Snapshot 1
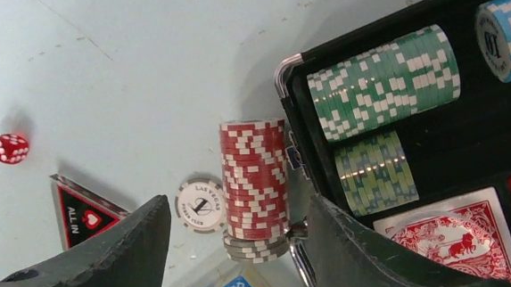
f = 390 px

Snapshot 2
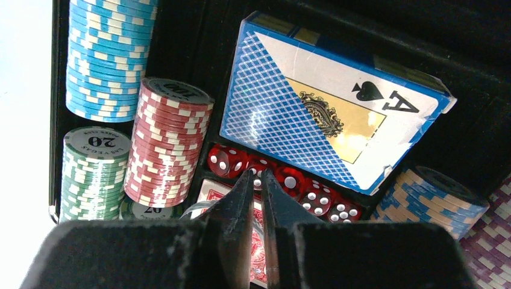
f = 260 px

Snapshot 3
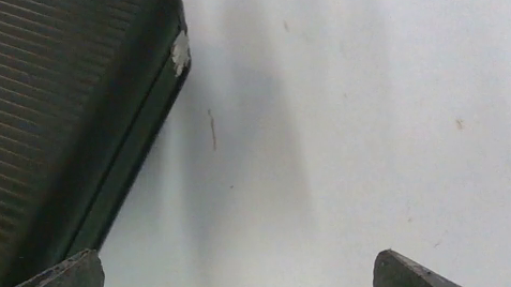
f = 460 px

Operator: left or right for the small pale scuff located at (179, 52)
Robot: left
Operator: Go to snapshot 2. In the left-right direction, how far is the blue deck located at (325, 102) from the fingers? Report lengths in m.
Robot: right: 0.031m
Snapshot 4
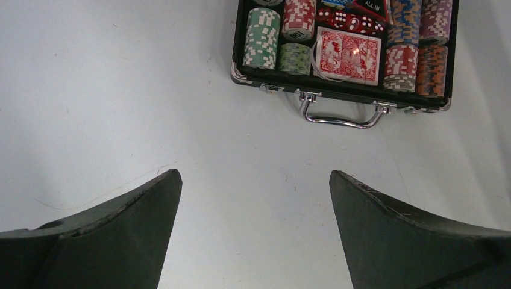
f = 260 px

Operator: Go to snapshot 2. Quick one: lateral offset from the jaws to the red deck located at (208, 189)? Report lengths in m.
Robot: left: 0.030m
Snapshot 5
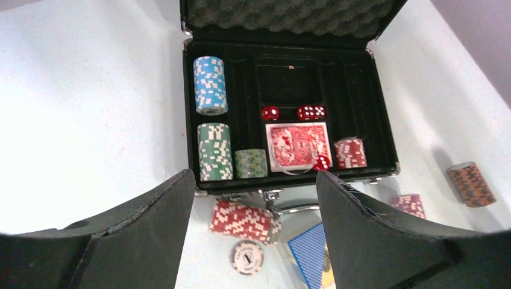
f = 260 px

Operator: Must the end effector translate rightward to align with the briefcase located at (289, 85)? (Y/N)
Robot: Y
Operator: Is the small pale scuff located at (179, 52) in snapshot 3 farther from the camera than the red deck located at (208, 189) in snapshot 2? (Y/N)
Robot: Y
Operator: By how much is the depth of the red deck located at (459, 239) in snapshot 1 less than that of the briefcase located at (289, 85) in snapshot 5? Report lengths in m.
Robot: 0.188m
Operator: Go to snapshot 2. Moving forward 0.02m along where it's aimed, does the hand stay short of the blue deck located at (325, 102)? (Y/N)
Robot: N
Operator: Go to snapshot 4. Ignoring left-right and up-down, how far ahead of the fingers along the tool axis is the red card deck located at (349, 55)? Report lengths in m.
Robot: about 0.216m
